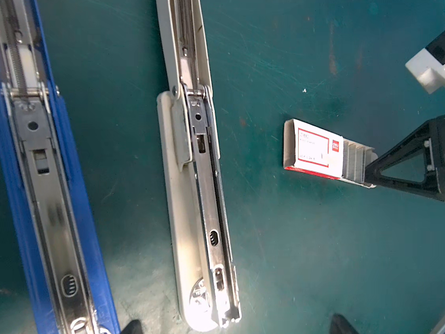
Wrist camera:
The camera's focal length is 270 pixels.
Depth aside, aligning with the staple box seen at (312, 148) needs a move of 7.3 cm right and 0.1 cm up.
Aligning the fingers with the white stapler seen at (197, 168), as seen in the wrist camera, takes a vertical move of 1.9 cm up.
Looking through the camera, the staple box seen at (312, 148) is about 23.9 cm away.
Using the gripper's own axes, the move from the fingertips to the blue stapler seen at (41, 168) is 8.6 cm left, 3.7 cm up and 4.9 cm forward.
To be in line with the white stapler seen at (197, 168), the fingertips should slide 2.1 cm left.
